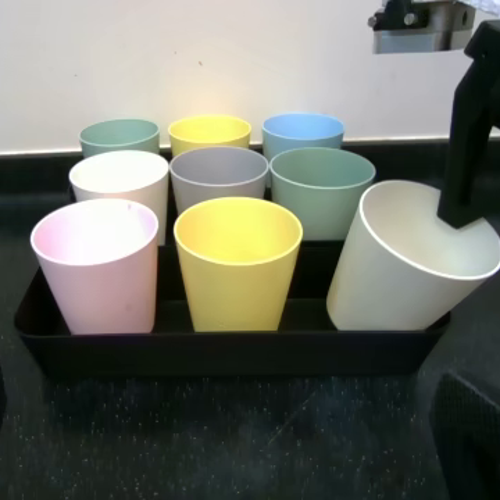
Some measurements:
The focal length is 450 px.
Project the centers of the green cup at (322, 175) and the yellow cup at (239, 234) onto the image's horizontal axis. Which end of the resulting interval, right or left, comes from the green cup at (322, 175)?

right

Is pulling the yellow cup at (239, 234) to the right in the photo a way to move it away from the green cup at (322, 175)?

no

